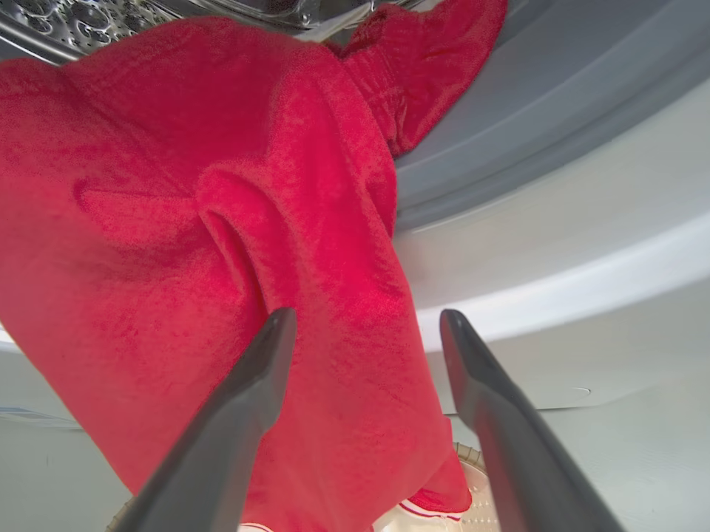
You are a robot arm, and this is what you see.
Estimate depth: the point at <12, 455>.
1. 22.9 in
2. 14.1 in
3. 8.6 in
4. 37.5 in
2. 14.1 in
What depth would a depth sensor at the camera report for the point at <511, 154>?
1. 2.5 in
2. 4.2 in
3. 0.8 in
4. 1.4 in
2. 4.2 in
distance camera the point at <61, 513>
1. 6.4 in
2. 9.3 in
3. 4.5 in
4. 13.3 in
4. 13.3 in
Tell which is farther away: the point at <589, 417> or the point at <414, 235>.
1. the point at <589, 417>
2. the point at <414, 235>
1. the point at <589, 417>
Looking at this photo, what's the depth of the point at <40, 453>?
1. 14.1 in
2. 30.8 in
1. 14.1 in
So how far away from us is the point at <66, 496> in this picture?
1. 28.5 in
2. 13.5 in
2. 13.5 in
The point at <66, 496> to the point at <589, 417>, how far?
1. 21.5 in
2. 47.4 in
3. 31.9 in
1. 21.5 in
